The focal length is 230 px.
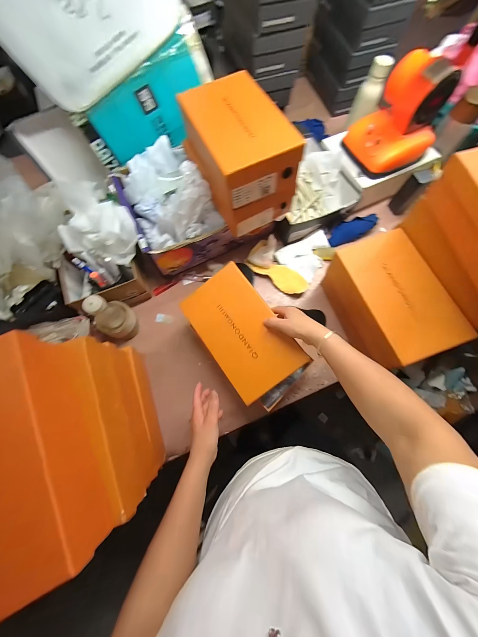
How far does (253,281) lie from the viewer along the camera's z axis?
0.717 metres

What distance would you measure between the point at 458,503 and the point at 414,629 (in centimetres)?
9.6

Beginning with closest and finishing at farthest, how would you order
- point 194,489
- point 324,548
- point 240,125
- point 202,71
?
1. point 324,548
2. point 194,489
3. point 240,125
4. point 202,71

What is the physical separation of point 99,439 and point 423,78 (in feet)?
3.338

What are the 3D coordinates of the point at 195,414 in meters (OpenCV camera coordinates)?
(-0.086, 0.188, 0.458)

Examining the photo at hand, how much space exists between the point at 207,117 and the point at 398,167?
579 millimetres

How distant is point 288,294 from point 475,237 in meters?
0.406

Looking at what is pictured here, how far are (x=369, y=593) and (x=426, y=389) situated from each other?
107.0 cm

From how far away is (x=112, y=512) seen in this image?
30.8 centimetres

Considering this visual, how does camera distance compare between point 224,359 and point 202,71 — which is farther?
point 202,71

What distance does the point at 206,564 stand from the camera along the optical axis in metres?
0.251

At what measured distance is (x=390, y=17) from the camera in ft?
2.305

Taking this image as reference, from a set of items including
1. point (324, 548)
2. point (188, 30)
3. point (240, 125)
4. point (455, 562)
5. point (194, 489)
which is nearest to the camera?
point (455, 562)

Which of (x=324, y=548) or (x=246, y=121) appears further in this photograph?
(x=246, y=121)

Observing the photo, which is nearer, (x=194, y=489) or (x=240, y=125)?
(x=194, y=489)

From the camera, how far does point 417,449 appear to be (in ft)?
0.912

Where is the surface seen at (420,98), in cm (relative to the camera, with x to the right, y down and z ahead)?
(45.0, -54.6, 57.8)

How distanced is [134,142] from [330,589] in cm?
91.9

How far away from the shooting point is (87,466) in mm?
305

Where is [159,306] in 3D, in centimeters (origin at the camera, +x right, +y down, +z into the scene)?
(-24.1, -3.6, 70.7)

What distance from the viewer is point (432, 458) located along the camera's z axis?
10.44 inches

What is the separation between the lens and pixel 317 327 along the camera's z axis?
44.0 cm

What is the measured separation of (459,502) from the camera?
19.1 cm
